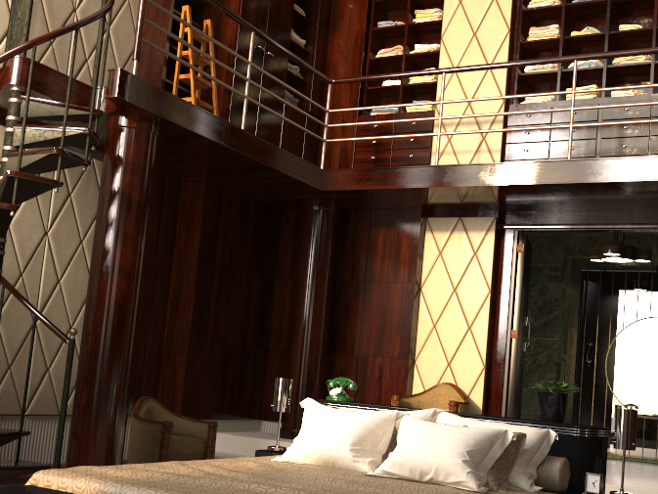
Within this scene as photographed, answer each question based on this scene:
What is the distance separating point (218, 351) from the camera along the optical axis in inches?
271

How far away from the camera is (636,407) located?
7.75 metres

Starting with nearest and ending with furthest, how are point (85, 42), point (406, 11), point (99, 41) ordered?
1. point (99, 41)
2. point (85, 42)
3. point (406, 11)

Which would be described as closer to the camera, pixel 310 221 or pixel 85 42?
pixel 85 42

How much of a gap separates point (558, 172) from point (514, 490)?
2.79m

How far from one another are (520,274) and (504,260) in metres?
0.17

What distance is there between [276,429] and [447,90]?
317 cm

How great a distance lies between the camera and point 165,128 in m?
5.40

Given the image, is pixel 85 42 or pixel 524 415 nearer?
pixel 85 42

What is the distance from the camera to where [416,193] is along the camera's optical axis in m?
6.47

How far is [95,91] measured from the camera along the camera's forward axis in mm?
4864

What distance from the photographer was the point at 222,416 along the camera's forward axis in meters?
6.93

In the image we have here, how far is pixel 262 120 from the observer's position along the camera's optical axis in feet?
23.2

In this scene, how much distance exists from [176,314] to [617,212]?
11.2 ft

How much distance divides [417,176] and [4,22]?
2.88 m

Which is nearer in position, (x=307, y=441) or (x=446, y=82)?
(x=307, y=441)

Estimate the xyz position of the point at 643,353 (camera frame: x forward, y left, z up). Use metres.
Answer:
(7.80, -2.90, -0.98)

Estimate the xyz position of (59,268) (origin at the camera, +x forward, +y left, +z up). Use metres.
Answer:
(5.85, 1.78, -0.15)

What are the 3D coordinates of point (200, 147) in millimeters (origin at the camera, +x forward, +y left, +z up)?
(5763, 833, 648)

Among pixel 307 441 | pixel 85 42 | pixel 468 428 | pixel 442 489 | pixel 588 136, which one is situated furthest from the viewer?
pixel 588 136

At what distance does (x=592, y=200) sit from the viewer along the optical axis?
612 centimetres

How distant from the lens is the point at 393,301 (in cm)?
695

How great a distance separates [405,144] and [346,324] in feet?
5.23
